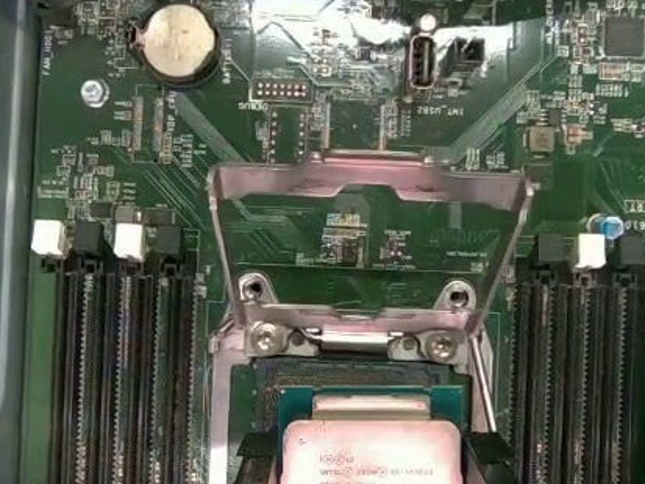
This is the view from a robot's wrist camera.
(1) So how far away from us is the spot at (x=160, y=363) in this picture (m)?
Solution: 0.171 m.
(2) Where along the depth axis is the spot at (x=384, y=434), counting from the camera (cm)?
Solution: 14.5 cm.
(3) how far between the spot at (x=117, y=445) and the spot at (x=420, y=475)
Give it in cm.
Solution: 8.4 cm.
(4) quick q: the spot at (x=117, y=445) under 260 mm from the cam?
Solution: Yes.
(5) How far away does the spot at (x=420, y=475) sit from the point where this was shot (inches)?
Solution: 5.6 in.
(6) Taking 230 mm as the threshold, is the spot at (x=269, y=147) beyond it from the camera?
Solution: No.
